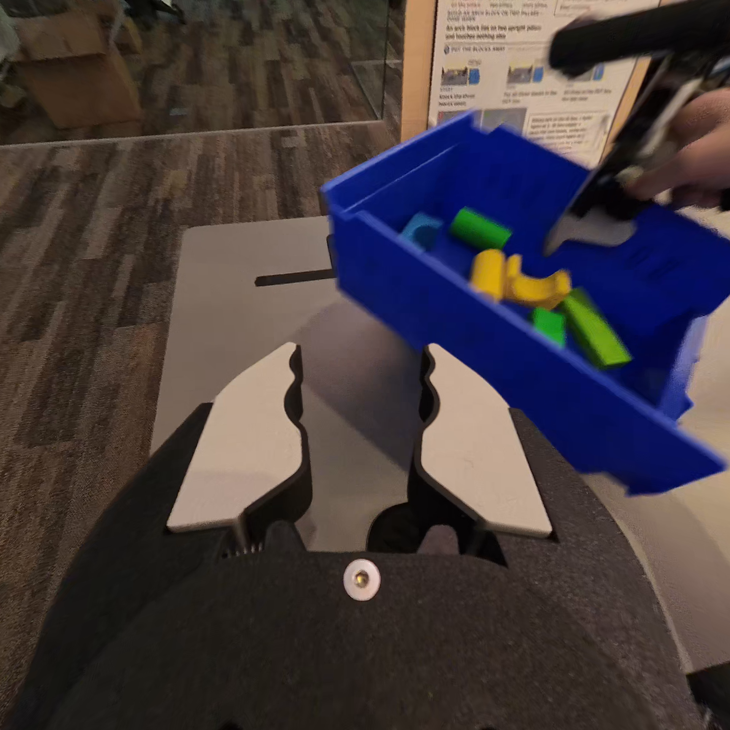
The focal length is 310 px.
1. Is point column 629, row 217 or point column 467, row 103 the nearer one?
Point column 629, row 217.
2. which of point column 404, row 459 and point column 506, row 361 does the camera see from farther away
Point column 404, row 459.
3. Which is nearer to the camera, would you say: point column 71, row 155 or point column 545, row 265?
Point column 545, row 265.
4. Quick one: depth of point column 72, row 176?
77.3 inches.
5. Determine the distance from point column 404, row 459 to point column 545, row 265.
11.0 inches.
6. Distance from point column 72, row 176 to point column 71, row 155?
11.6 inches.
